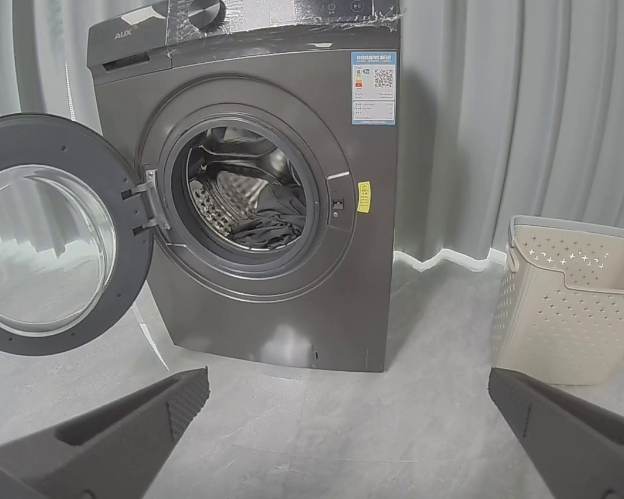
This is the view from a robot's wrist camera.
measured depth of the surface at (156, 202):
0.596 m
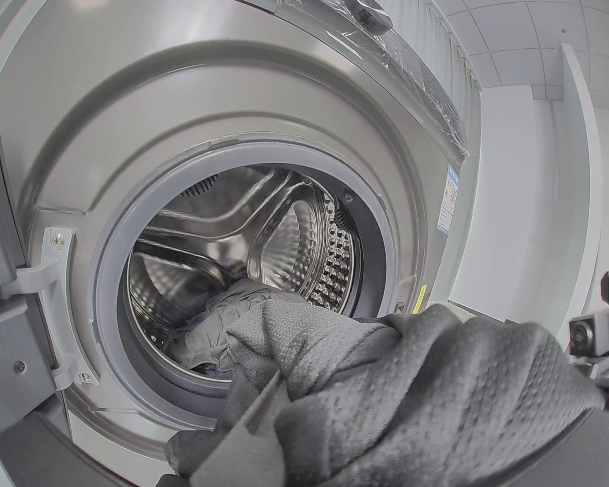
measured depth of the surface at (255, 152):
0.132 m
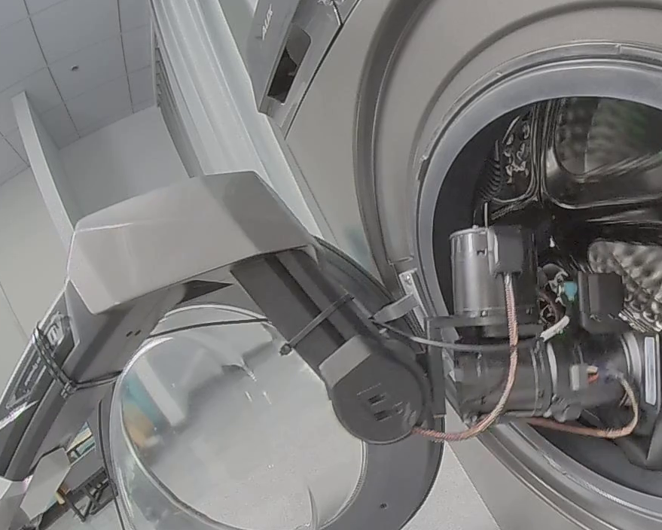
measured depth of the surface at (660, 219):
0.348 m
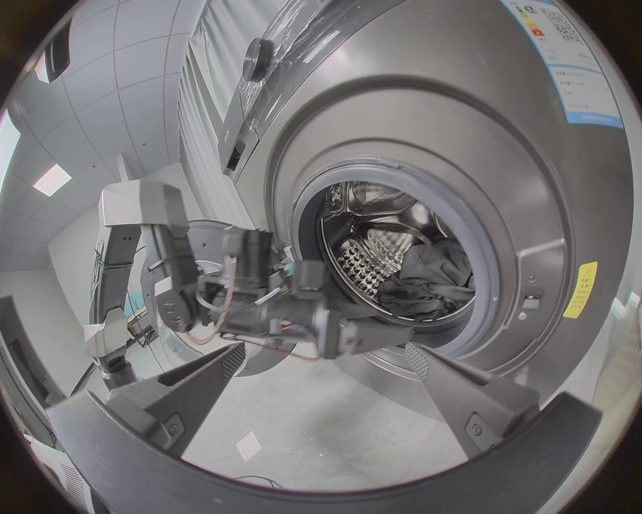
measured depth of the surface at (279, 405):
0.541 m
